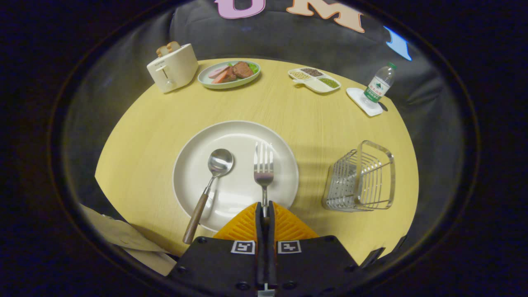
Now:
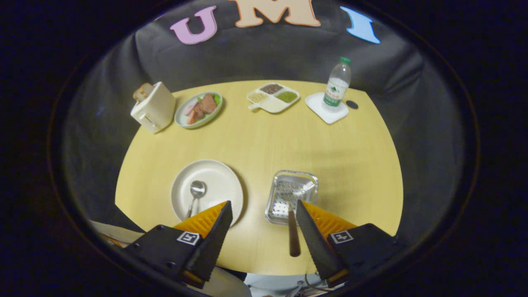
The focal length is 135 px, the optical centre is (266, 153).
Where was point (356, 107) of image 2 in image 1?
[386, 110]
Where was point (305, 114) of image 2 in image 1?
[346, 102]
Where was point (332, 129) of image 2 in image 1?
[371, 122]
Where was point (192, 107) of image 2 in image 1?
[221, 71]
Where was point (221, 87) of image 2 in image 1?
[255, 61]
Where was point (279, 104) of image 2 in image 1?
[324, 86]
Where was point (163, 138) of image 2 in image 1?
[177, 98]
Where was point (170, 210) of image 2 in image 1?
[169, 188]
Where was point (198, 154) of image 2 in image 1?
[224, 118]
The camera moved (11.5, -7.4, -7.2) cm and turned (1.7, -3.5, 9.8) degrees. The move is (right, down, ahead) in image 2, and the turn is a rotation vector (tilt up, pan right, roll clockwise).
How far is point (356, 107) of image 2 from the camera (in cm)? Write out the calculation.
In image 1: (386, 110)
Lens distortion: too large to triangulate
Depth ~ 39.8 cm
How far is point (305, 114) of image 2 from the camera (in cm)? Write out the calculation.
In image 1: (346, 102)
Lens distortion: too large to triangulate
Depth ~ 40.3 cm
